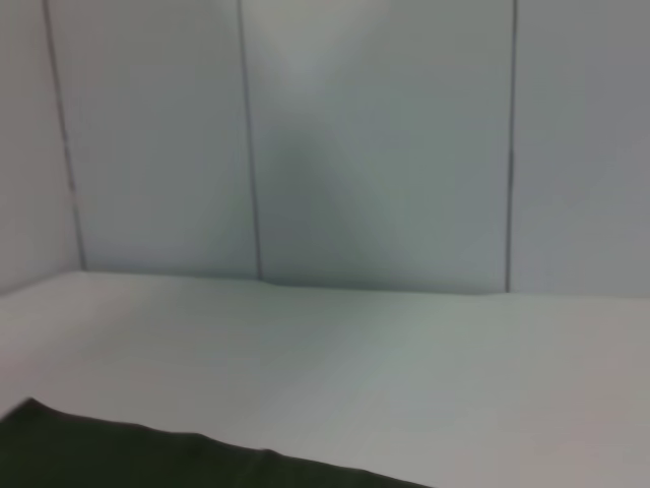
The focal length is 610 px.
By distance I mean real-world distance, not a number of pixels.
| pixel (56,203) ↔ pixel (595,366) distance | 884 mm |
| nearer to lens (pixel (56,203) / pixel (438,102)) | Pixel (438,102) |
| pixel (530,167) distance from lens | 824 mm |
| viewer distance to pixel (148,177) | 1033 mm |
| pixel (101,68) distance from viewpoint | 1017 mm |
